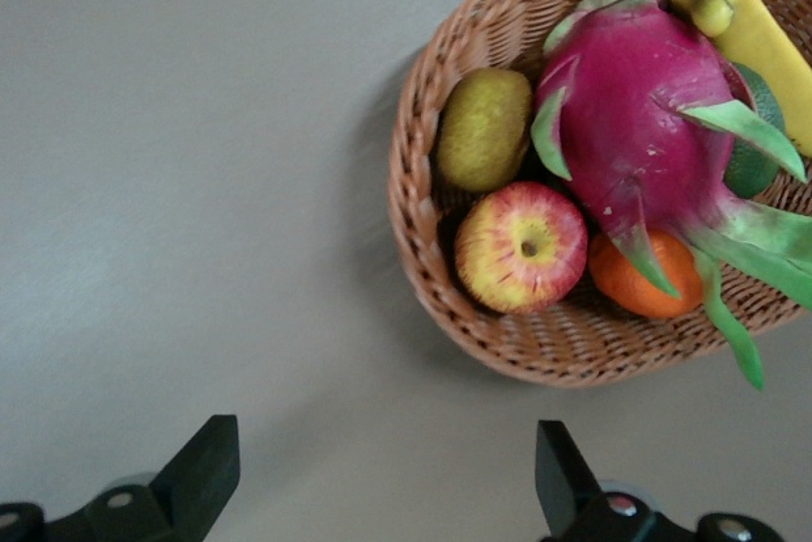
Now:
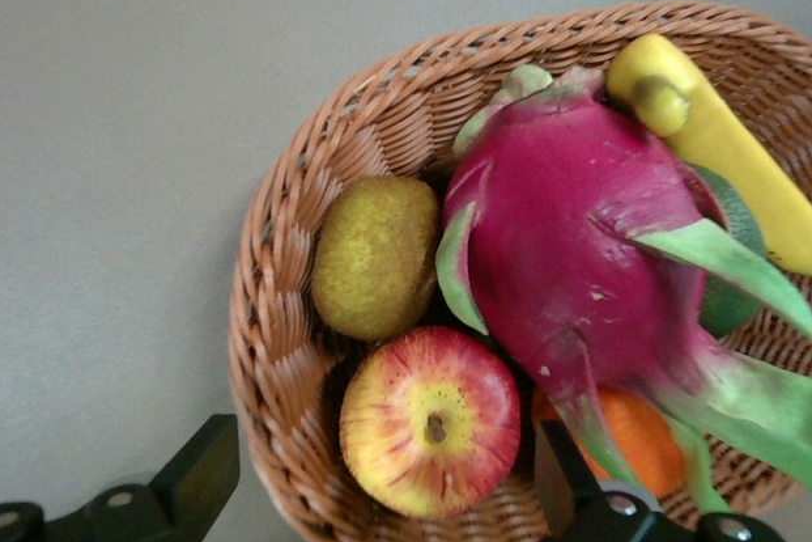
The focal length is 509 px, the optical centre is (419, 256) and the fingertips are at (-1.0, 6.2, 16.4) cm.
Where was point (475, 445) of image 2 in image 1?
[557, 259]
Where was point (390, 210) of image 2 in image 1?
[502, 92]
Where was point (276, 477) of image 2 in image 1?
[419, 278]
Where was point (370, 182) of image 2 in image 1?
[485, 72]
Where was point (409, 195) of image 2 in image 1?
[515, 82]
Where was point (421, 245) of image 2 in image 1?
[522, 119]
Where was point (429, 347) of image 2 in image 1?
[525, 193]
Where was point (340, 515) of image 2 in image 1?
[460, 306]
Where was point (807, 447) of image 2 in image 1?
[790, 265]
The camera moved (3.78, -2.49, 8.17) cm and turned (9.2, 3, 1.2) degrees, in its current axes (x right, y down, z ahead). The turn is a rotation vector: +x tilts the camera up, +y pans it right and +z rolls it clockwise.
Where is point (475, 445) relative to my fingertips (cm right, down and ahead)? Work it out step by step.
In image 1: (557, 259)
Lens distortion: small
With the camera's turn undone = (557, 259) rotated by (-9.2, -3, -1.2) degrees = (531, 338)
Parallax in y = 338 - 445 = -107 px
Pixels from centre = 338 - 256 = 82 px
Depth = (focal length * move down - pixels from centre * move ahead) / parallax = (509 * (-2.49) - 82 * 8.17) / (-107) = (-1267.41 - 669.94) / (-107) = -1937.35 / (-107) = 18.1 cm
Right of the camera = (x - centre x) * depth / focal length = (475 - 419) * 18.1 / 509 = 2.0 cm
Down from the camera = (y - centre y) * depth / focal length = (445 - 256) * 18.1 / 509 = 6.7 cm
Offset = (right, down, depth) - fingertips = (2.0, 6.7, 18.1) - (-1.0, 6.2, 16.4) = (3.0, 0.5, 1.7) cm
Between the fingers? no
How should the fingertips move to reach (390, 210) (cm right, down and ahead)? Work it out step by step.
In image 1: (502, 92)
Lens distortion: small
With the camera's turn undone = (502, 92) rotated by (-9.2, -3, -1.2) degrees = (470, 178)
Parallax in x = 470 - 390 = 80 px
Pixels from centre = 470 - 419 = 51 px
Depth = (focal length * move right - pixels from centre * move ahead) / parallax = (509 * 3.78 - 51 * 8.17) / 80 = (1924.02 - 416.67) / 80 = 1507.35 / 80 = 18.8 cm
Right of the camera = (x - centre x) * depth / focal length = (390 - 419) * 18.8 / 509 = -1.1 cm
Down from the camera = (y - centre y) * depth / focal length = (210 - 256) * 18.8 / 509 = -1.7 cm
Offset = (right, down, depth) - fingertips = (-1.1, -1.7, 18.8) - (-1.0, 6.2, 16.4) = (-0.1, -7.9, 2.4) cm
Between the fingers? no
